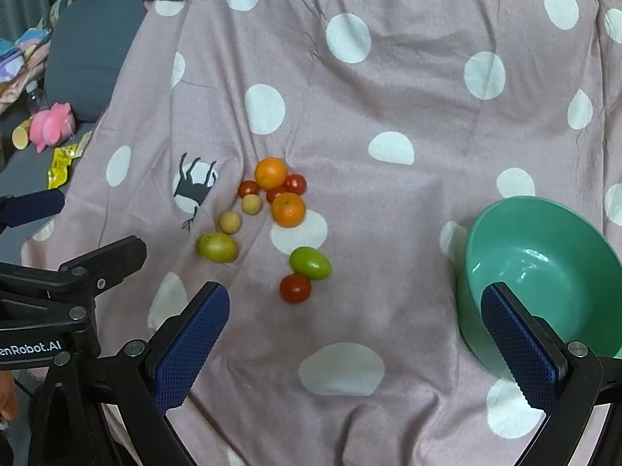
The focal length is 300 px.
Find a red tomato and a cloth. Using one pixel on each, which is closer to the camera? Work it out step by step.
Red tomato: pixel (295, 288), depth ~ 27.9 cm
Cloth: pixel (406, 80), depth ~ 39.7 cm
Compare the depths: 27.9 < 39.7
Answer: red tomato
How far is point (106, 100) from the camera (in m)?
0.446
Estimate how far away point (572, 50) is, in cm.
33.9
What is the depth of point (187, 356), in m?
0.071
